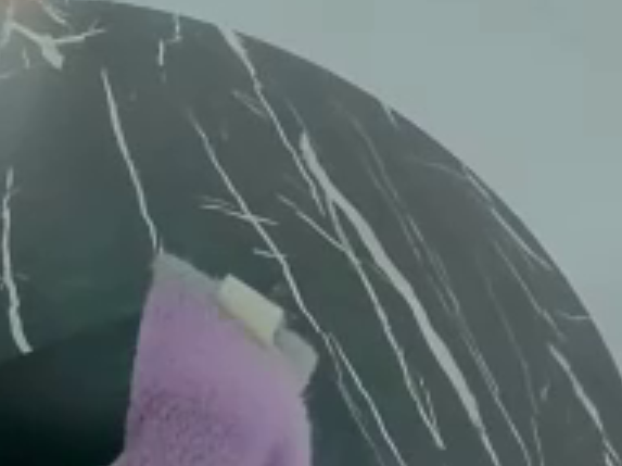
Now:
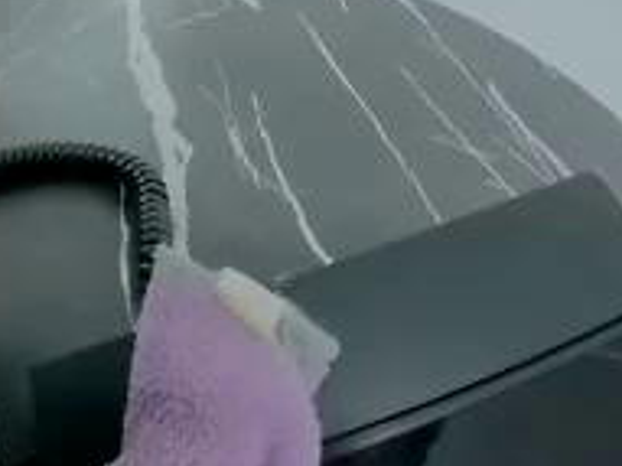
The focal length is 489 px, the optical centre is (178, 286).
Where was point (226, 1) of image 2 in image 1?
[26, 60]
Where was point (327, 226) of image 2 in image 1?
[37, 313]
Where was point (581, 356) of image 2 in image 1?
out of view
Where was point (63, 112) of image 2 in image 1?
out of view
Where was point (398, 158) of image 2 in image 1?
[151, 231]
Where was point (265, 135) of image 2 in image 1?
[6, 215]
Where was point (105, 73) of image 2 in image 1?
out of view
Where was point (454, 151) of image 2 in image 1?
[224, 219]
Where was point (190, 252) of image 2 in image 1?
out of view
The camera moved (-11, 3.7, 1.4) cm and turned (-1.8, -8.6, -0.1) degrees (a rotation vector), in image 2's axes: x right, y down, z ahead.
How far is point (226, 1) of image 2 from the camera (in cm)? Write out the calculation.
Match in image 1: (26, 60)
Lens distortion: too large to triangulate
Estimated depth ≈ 38.3 cm
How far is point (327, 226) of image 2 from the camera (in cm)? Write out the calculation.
Match in image 1: (37, 313)
Lens distortion: small
Corrected for the turn = (37, 313) rotated by (1.8, 8.6, 0.1) degrees = (114, 297)
Disparity in x = 114 − 327 = -213 px
Pixels from centre = 114 − 178 = -64 px
Depth = (focal length × move right − pixels from centre × move ahead) / disparity = (489 × (-11) − (-64) × 1.4) / (-213) = (-5379 − (-89.6)) / (-213) = -5289.4 / (-213) = 24.8 cm
